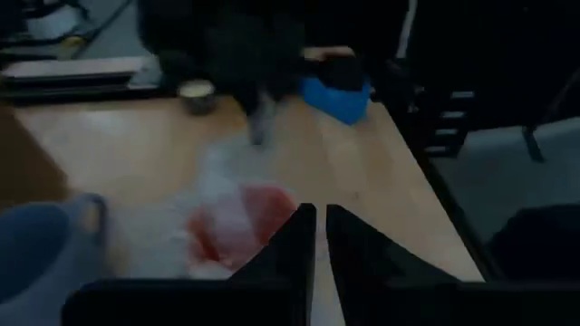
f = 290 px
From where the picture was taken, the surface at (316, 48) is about 688 millimeters away.
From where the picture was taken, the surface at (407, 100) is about 575 millimeters away.
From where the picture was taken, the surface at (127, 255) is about 306 millimeters away.
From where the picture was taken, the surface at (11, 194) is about 272 millimeters away.
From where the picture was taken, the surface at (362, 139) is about 440 millimeters away.
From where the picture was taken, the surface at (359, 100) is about 449 millimeters away.
